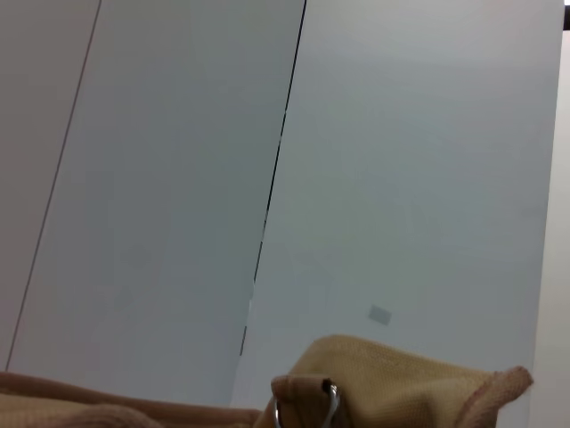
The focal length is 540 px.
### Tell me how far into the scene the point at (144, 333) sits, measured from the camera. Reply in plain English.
Looks like 0.623 meters.

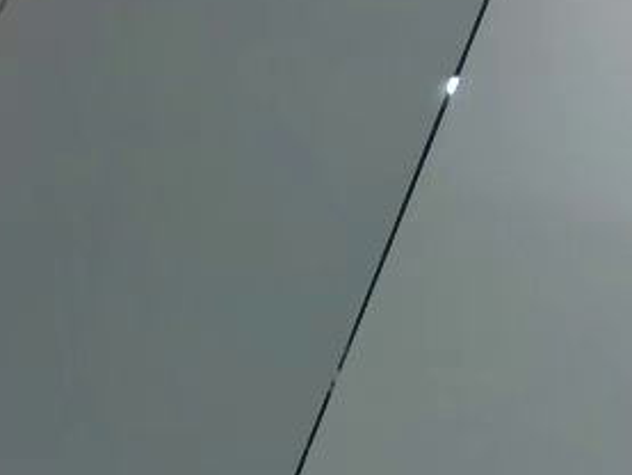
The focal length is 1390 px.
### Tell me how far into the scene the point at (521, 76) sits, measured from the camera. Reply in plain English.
Looks like 0.986 meters.

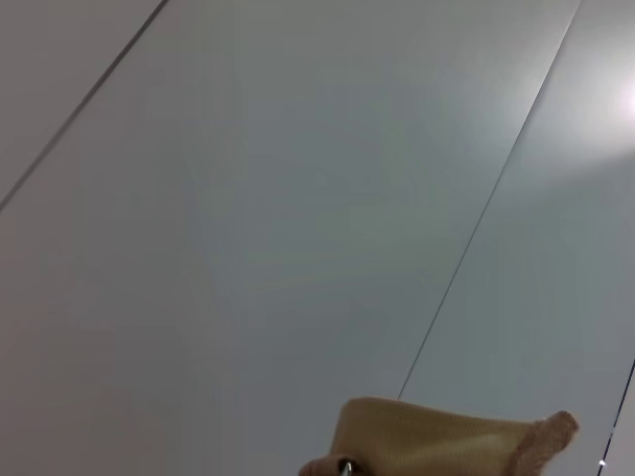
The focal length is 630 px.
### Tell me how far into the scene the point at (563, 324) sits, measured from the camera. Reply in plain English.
Looks like 0.791 meters.

